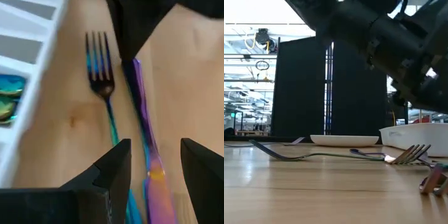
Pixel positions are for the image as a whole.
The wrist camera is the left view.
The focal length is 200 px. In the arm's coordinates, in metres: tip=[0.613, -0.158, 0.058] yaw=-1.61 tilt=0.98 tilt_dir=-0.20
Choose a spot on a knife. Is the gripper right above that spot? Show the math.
Knife: at (140, 100)
Spot straight below the gripper: (135, 179)
Gap right in the image ≈ 0.002 m
Gap up in the image ≈ 0.073 m
Image right, in the arm's axes = (cos(yaw), sin(yaw)) = (cos(-1.61), sin(-1.61)) = (-0.039, -0.999)
Image up, in the arm's axes = (-sin(yaw), cos(yaw)) = (0.999, -0.039)
Move = gap right * image right + gap up * image up = 0.002 * (-0.039, -0.999) + 0.073 * (0.999, -0.039) = (0.073, -0.005) m
Goal = tip + move = (0.613, -0.158) + (0.073, -0.005) = (0.686, -0.163) m
Length of the move = sqrt(0.073^2 + (-0.005)^2) = 0.073 m
Lined up (within 0.02 m)? 0.073 >= 0.02, so no
